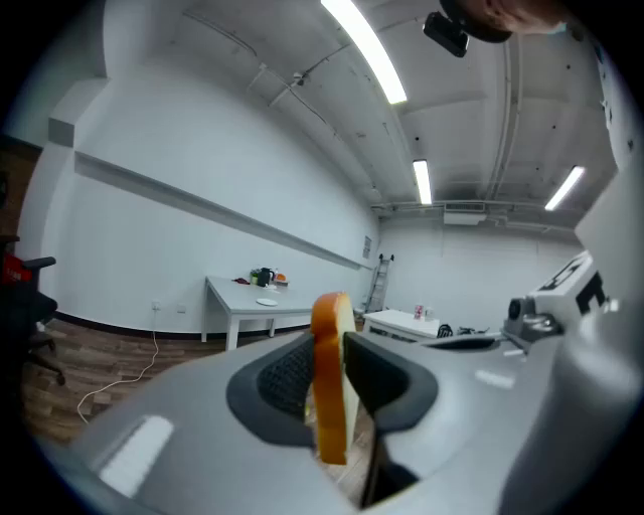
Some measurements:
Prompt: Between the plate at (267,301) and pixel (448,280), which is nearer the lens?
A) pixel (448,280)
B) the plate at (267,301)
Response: B)

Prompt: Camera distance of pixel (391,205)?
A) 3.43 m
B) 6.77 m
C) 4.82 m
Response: A)

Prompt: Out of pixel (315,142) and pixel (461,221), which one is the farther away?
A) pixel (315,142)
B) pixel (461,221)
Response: B)

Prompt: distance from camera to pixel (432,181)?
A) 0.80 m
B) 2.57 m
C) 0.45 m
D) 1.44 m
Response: B)

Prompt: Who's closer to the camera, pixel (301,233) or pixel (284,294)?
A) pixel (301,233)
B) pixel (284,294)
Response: B)

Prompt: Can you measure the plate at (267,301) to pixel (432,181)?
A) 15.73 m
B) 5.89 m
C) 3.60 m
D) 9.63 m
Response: C)

